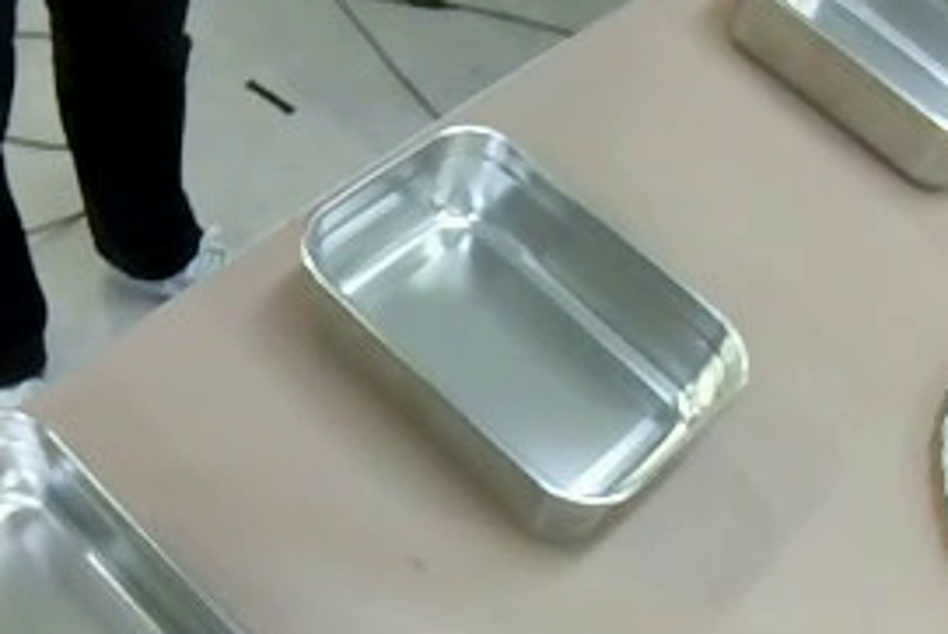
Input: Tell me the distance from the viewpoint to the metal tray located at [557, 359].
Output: 594 mm
